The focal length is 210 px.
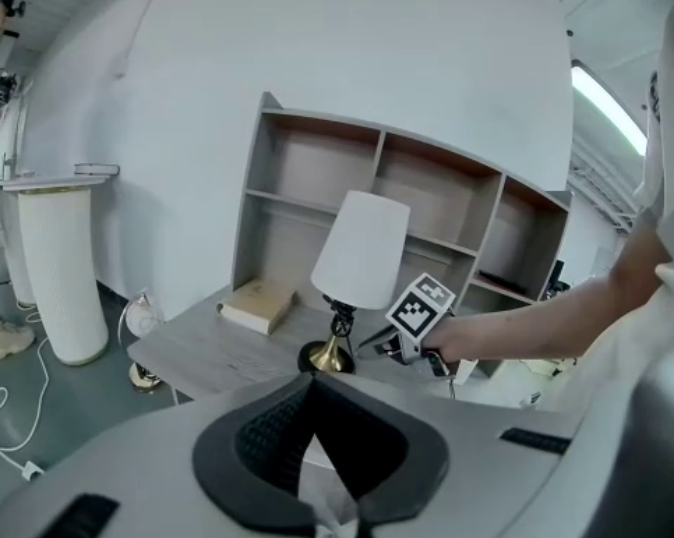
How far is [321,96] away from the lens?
542 millimetres

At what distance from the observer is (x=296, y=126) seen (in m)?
0.532

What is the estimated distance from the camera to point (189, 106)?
56.6 centimetres

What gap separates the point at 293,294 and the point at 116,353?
0.925 meters

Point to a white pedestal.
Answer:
[69,271]

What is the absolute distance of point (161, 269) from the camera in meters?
0.766

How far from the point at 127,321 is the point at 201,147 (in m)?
0.680

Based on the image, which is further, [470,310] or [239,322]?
[470,310]

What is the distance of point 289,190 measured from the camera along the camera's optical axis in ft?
2.064

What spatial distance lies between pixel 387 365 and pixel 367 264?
0.351 m

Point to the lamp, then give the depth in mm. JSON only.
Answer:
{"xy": [362, 247], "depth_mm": 338}

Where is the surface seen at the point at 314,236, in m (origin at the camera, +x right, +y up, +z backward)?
(-0.070, 0.105, -0.661)

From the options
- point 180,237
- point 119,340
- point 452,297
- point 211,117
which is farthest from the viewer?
point 180,237

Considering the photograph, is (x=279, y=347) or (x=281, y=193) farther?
(x=281, y=193)

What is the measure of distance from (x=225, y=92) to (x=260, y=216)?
48.5 centimetres

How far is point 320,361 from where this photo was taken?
1.485 ft

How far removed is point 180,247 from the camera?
28.52 inches

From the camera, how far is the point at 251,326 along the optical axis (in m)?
0.515

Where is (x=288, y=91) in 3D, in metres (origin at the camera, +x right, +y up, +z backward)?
(-0.137, 0.569, -0.543)
